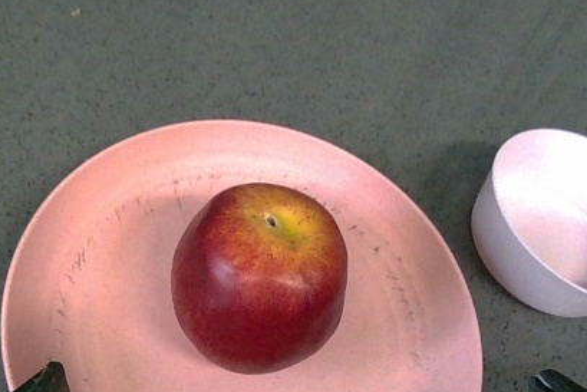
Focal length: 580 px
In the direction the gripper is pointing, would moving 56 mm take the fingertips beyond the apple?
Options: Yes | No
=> No
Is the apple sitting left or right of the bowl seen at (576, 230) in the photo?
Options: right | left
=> left
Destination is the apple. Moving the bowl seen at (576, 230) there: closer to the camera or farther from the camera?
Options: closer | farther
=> closer
